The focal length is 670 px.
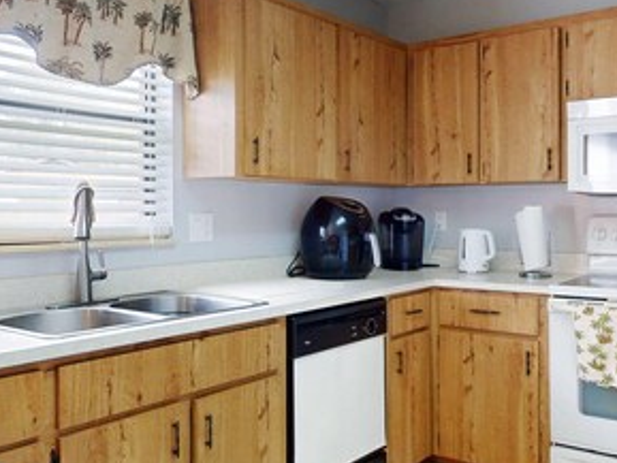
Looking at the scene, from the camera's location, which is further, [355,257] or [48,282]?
[355,257]

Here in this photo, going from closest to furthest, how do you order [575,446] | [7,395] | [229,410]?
[7,395] < [229,410] < [575,446]

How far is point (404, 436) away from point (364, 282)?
676 millimetres

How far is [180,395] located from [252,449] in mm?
385

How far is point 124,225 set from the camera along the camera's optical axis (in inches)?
100

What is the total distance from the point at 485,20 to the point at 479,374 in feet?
6.16

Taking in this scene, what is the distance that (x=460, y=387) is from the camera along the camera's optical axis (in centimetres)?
300

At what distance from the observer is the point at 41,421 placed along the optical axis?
1.63 metres

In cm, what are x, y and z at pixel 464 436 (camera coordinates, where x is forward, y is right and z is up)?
(300, 69, -90)

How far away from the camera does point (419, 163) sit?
11.5 ft

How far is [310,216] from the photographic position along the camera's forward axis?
121 inches

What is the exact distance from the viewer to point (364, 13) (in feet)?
12.3

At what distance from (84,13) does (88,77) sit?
219 mm

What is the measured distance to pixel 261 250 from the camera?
308cm

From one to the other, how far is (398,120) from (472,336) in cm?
118

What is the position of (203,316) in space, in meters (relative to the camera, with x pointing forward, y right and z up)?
(1.99, -0.31, -0.25)

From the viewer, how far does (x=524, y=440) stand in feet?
9.29

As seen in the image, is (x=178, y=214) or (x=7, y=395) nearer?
(x=7, y=395)

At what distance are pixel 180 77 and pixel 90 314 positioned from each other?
97cm

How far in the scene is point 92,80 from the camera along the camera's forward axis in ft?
7.69

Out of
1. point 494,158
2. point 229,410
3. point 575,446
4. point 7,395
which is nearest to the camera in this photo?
point 7,395

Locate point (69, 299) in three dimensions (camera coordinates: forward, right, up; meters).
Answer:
(2.30, -0.81, -0.23)

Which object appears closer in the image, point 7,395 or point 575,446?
point 7,395
